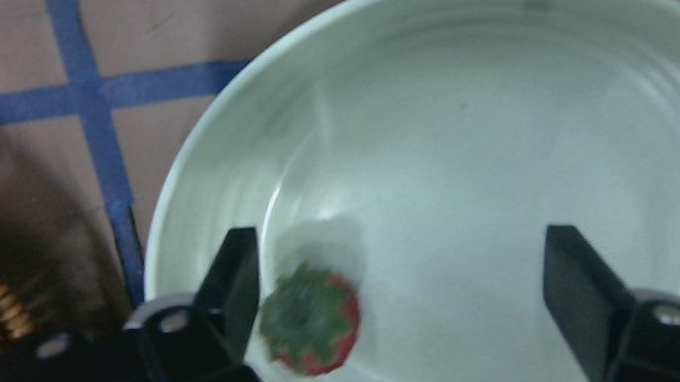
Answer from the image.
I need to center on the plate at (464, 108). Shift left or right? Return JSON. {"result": "right"}
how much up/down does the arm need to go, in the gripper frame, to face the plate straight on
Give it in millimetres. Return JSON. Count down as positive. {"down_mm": -35}
